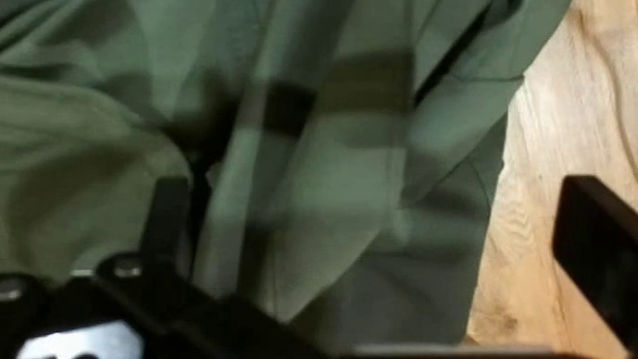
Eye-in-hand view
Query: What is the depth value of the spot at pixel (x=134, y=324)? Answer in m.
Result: Around 0.104 metres.
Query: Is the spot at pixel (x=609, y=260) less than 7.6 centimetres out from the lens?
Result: No
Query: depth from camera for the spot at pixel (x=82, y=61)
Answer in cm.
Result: That's 19.7 centimetres.
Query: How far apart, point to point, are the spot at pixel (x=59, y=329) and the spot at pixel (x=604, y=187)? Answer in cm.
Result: approx 11.7 centimetres
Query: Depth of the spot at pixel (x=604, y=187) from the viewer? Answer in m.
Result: I'd say 0.157 metres.
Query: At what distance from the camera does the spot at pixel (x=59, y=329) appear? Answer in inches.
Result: I'd estimate 4.2 inches.
